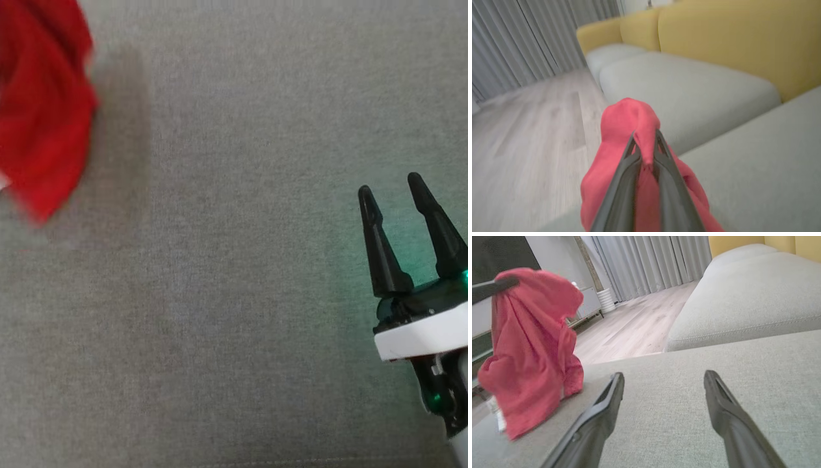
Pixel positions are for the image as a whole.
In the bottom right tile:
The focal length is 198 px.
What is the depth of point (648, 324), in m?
1.975
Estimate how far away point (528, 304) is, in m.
0.301
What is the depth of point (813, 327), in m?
0.424
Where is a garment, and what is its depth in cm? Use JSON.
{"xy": [528, 350], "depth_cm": 30.1}
